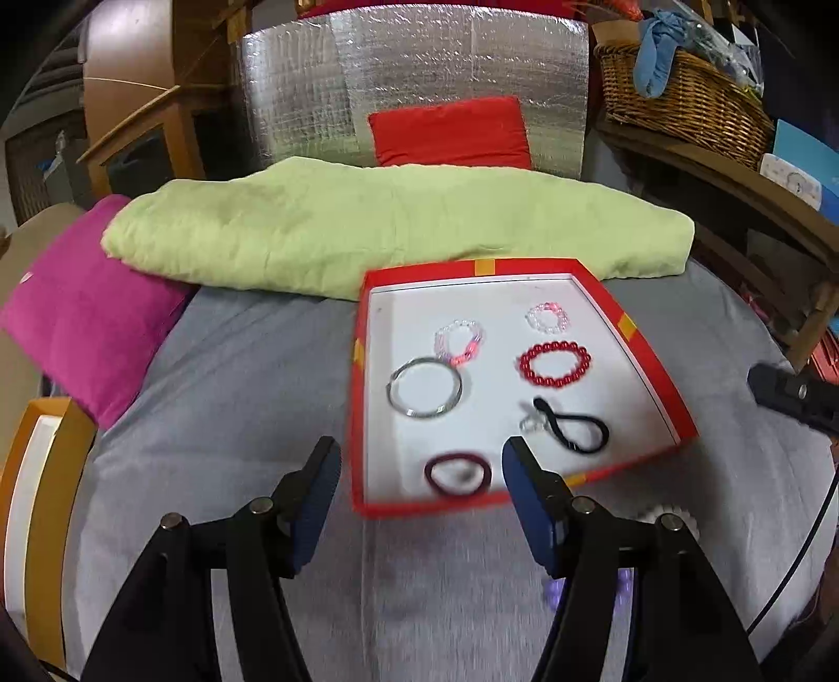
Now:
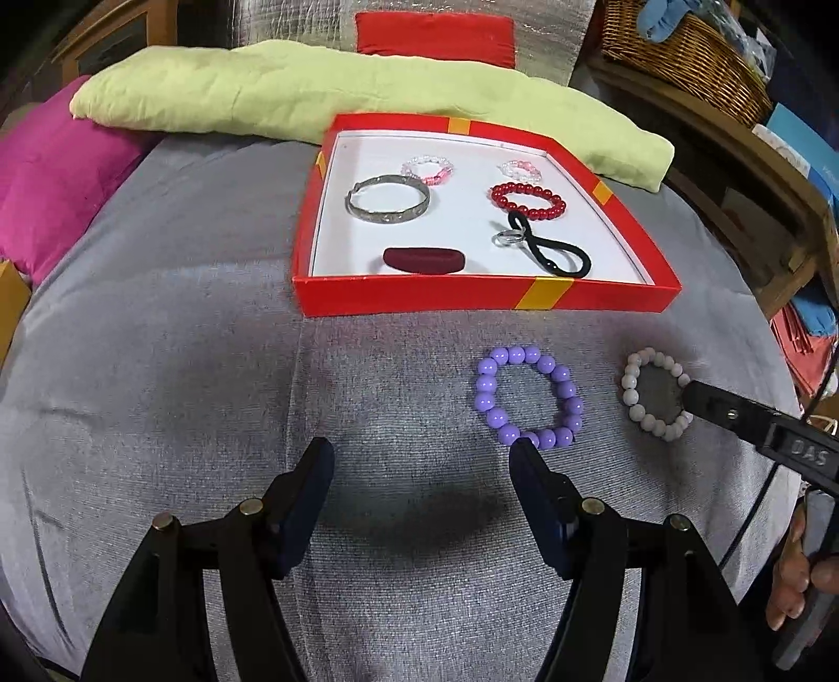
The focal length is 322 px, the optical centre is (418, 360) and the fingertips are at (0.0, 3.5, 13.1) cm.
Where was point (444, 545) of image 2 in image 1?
out of view
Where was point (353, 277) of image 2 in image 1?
[404, 506]
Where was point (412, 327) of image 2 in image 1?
[452, 527]
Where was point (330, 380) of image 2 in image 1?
[390, 576]
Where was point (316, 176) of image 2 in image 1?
[357, 372]
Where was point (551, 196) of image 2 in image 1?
[577, 348]
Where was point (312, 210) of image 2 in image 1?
[358, 417]
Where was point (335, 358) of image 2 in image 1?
[392, 559]
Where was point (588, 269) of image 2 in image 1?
[606, 441]
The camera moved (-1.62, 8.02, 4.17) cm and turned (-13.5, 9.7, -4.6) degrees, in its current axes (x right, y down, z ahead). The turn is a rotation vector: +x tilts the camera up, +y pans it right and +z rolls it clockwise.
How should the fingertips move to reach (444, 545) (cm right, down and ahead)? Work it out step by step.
Same point in image 1: out of view, so can't triangulate
Estimated depth ≈ 11.2 cm
Right of the camera ≈ 1.0 cm
Down from the camera ≈ 7.3 cm
Offset = (right, down, depth) - fingertips = (1.0, 7.3, 11.2) - (0.0, 3.5, 13.1) = (1.0, 3.8, -1.9) cm
Would the fingertips close on that exact spot? no
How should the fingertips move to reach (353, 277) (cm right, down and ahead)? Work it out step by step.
Same point in image 1: (404, 506)
Lens distortion: too large to triangulate
Estimated depth ≈ 14.4 cm
Right of the camera = (x - centre x) × depth / focal length = (353 - 418) × 14.4 / 322 = -2.9 cm
Down from the camera = (y - centre y) × depth / focal length = (277 - 360) × 14.4 / 322 = -3.7 cm
Offset = (right, down, depth) - fingertips = (-2.9, -3.7, 14.4) - (0.0, 3.5, 13.1) = (-2.9, -7.2, 1.3) cm
Would the fingertips close on that exact spot? no
